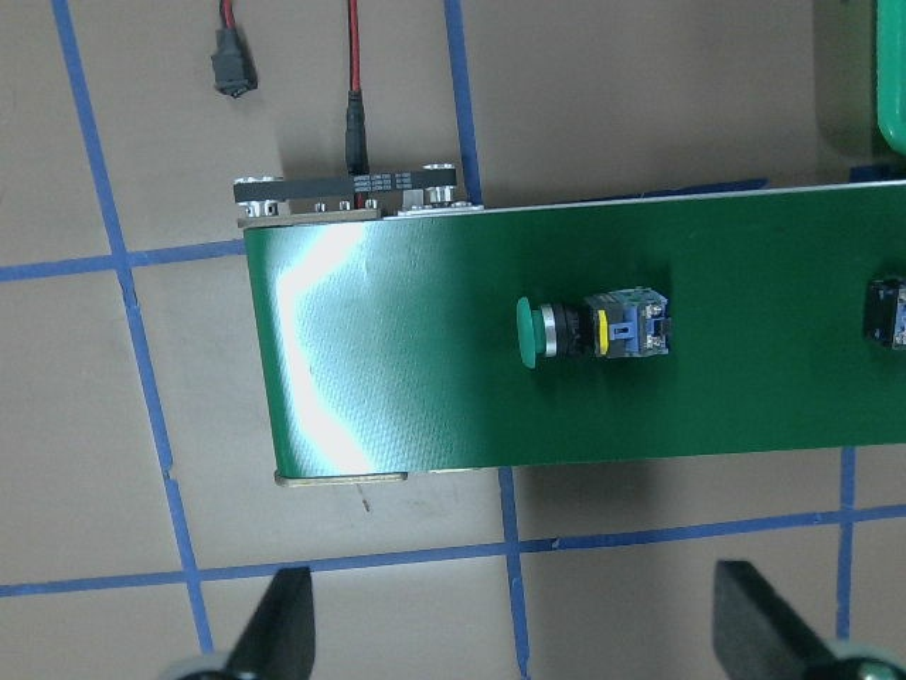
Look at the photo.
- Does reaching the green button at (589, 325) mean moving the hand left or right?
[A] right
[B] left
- A
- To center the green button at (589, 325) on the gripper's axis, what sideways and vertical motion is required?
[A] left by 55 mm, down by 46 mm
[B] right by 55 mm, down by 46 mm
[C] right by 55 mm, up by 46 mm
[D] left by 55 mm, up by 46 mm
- C
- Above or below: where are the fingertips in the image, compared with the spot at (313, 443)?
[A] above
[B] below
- B
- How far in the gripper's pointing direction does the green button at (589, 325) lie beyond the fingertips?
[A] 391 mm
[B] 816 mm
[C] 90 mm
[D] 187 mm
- D
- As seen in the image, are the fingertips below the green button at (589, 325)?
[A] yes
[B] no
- A
